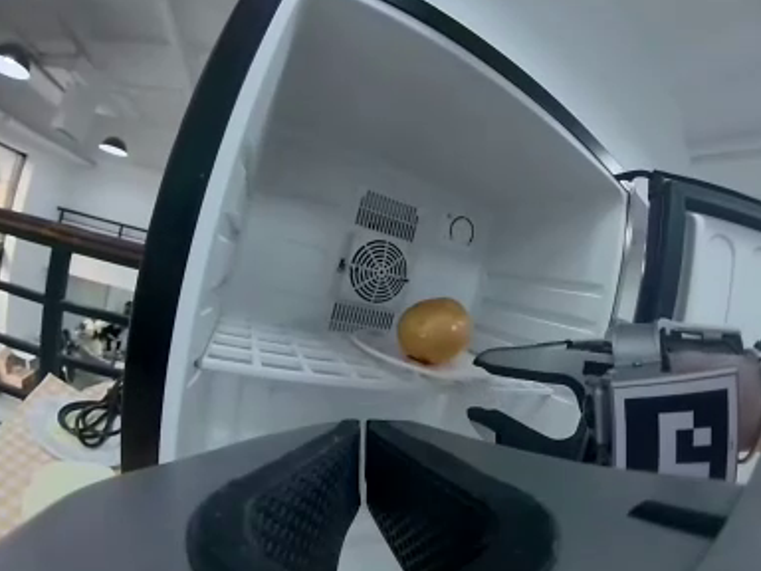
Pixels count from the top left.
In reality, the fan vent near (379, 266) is eight centimetres wide.
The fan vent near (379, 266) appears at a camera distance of thirty-nine centimetres.
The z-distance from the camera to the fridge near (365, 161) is thirty-six centimetres.
